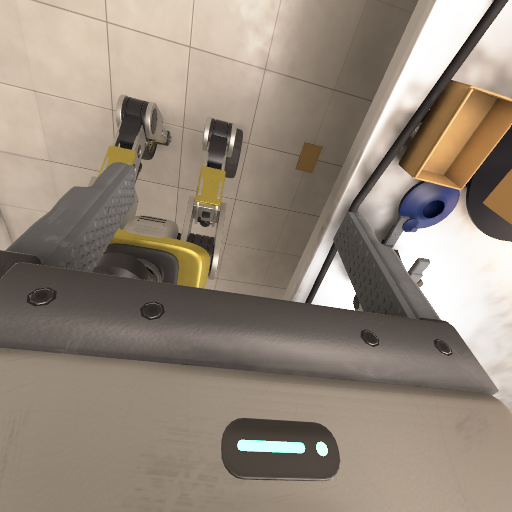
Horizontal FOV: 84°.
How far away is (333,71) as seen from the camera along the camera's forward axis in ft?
3.758

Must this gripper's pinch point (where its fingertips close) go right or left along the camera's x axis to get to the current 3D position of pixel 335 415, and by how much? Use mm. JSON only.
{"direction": "right", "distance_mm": 20}

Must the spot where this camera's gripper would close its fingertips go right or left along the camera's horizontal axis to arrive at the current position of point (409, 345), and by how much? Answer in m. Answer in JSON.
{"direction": "right", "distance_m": 0.044}

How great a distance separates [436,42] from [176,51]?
39.64 inches

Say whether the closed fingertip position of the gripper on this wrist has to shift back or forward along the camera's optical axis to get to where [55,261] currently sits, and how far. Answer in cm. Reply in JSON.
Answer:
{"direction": "back", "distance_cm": 7.2}

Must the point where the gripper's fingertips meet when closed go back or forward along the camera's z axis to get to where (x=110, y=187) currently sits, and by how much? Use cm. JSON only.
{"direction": "back", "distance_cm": 3.6}

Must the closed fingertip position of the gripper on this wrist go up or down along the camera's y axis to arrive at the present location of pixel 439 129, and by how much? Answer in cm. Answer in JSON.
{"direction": "up", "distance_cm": 16.8}

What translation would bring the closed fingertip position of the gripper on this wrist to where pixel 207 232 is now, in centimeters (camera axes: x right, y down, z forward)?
(-27.4, -10.9, 147.7)

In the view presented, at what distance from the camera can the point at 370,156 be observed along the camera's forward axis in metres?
0.509

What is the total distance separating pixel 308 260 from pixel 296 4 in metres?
0.977

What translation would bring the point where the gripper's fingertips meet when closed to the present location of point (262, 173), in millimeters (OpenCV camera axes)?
(39, -388, 1261)

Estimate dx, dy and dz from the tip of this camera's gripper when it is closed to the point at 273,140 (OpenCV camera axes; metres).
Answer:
(0.088, -0.512, 1.161)

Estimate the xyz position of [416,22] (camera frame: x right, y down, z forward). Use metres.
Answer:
(0.229, -0.334, 0.402)

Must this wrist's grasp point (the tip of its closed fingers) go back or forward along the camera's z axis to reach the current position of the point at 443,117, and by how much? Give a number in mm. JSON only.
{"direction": "forward", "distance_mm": 279}

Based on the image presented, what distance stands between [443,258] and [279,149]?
0.904m

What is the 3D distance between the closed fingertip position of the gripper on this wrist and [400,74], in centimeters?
44.0

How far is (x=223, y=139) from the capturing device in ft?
2.673

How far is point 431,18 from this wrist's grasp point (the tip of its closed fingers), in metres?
0.458

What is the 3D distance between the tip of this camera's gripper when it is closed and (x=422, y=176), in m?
0.463

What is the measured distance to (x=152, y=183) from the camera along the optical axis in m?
1.424
